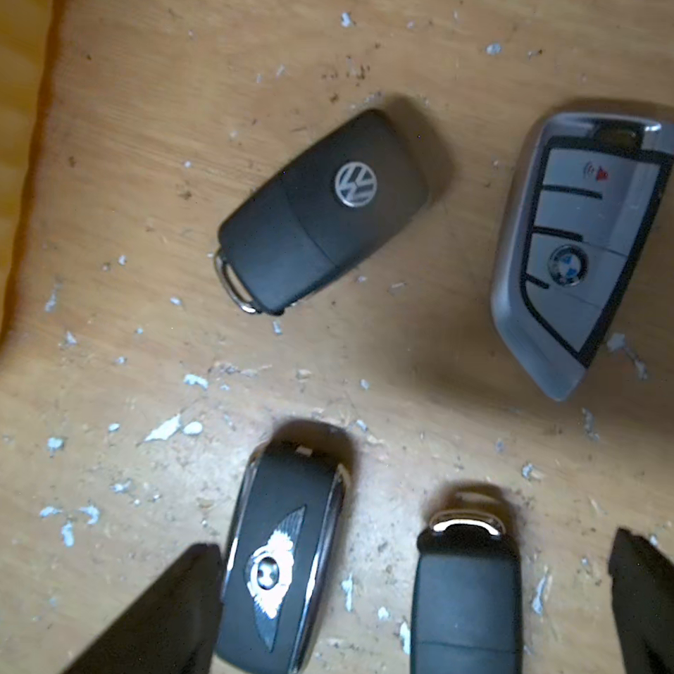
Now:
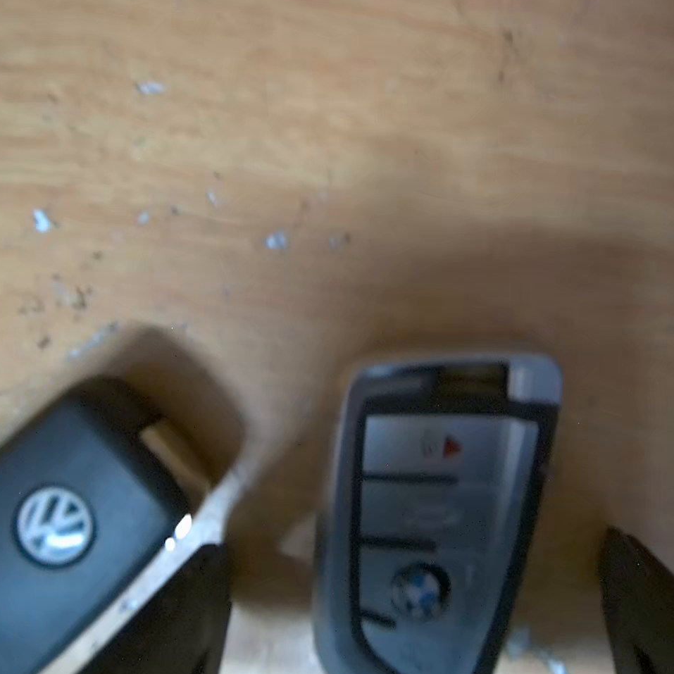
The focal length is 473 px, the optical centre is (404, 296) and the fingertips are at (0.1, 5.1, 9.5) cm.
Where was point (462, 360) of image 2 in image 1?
[616, 119]
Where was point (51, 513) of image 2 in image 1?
[354, 177]
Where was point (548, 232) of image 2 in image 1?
out of view
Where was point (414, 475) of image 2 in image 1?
[575, 189]
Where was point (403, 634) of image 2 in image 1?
[552, 294]
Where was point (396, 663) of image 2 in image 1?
[544, 313]
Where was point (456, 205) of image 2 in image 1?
[615, 37]
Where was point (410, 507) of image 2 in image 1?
[570, 210]
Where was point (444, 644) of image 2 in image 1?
[577, 306]
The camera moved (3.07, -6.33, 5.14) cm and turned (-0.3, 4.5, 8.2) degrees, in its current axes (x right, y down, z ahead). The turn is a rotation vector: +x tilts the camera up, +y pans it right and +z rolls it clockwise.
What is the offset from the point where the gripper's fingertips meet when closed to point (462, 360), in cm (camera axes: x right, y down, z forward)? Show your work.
Same point in image 1: (616, 119)
Lens distortion: small, but non-square pixels can throw off triangulation
Depth: about 8.3 cm
Right of the camera = (x - centre x) * depth / focal length = (462 - 404) * 8.3 / 473 = 1.0 cm
Down from the camera = (y - centre y) * depth / focal length = (360 - 296) * 8.3 / 473 = 1.1 cm
Offset = (right, down, depth) - fingertips = (1.0, 1.1, 8.3) - (0.1, 5.1, 9.5) = (0.9, -4.0, -1.2) cm
Between the fingers? no
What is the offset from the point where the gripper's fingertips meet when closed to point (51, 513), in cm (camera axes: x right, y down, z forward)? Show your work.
Same point in image 1: (354, 177)
Lens distortion: small, but non-square pixels can throw off triangulation
Depth: about 8.1 cm
Right of the camera: about -6.1 cm
Down from the camera: about 3.5 cm
Offset = (right, down, depth) - fingertips = (-6.1, 3.5, 8.1) - (0.1, 5.1, 9.5) = (-6.2, -1.6, -1.4) cm
Between the fingers? no
